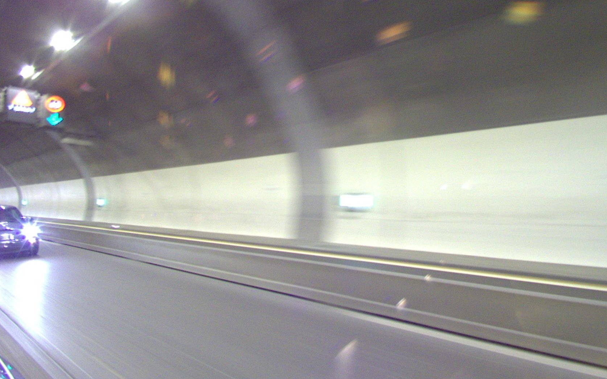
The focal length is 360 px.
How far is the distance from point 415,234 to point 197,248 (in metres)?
6.41

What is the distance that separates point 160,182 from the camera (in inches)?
737

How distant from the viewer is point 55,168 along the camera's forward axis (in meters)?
28.0

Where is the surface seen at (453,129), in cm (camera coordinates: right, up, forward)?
(370, 145, 905)

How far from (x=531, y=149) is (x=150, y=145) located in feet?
52.2

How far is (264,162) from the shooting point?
13.5 meters

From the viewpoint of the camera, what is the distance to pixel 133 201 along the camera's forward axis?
20.9 meters

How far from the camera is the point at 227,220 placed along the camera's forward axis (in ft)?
49.3

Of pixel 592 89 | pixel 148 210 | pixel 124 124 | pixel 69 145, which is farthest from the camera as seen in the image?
pixel 69 145

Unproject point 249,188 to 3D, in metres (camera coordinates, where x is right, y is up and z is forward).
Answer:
(-2.12, 0.04, 14.28)

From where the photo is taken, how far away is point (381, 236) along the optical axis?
10.4 meters

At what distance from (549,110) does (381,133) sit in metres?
3.89

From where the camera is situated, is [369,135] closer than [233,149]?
Yes

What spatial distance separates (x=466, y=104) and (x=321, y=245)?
5206 millimetres

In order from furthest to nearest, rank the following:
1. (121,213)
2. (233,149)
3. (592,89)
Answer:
1. (121,213)
2. (233,149)
3. (592,89)

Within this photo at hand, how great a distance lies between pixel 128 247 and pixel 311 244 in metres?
4.99

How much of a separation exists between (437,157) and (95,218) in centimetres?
2298

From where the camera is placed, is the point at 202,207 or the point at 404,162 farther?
the point at 202,207

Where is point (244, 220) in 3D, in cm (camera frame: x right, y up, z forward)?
(-235, -120, 1433)

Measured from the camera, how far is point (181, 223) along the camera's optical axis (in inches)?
678

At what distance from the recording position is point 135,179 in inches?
806

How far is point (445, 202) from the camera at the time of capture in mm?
9373

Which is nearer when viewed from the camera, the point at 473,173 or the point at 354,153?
the point at 473,173
